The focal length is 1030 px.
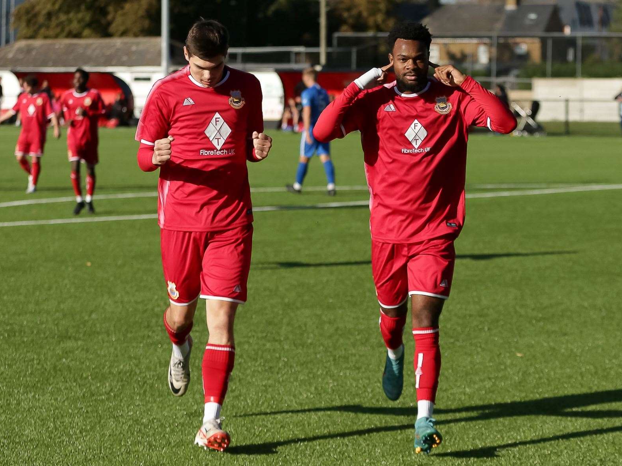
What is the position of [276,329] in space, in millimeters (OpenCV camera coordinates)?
(-284, 793, 8407)

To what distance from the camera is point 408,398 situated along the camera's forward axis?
21.5 feet

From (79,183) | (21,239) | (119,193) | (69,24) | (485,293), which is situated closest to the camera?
(485,293)

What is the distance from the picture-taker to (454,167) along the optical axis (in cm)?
578

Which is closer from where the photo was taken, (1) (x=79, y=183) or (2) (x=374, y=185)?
(2) (x=374, y=185)

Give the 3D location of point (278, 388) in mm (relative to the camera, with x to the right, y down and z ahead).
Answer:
(-212, 1002, 6637)

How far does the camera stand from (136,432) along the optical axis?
5673 mm

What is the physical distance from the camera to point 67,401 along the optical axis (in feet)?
20.6

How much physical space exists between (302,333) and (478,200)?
11.0 metres

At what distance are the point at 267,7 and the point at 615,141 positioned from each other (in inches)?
1717

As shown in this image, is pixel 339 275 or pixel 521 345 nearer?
pixel 521 345

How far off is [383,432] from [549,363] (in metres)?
2.06

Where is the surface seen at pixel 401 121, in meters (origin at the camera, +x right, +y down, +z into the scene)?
(0.50, -0.62, 5.73)

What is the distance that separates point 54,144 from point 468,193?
21.3m

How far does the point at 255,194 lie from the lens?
19845 mm

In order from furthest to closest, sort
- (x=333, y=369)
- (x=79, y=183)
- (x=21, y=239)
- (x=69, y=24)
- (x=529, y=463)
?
(x=69, y=24) > (x=79, y=183) > (x=21, y=239) > (x=333, y=369) > (x=529, y=463)

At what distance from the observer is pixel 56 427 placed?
18.9 feet

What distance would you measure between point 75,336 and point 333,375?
7.57ft

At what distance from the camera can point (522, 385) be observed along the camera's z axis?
676 cm

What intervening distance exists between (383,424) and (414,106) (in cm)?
183

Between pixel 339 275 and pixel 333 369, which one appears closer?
pixel 333 369

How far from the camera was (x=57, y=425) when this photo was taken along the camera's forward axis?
19.0 ft

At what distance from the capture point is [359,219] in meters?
16.1
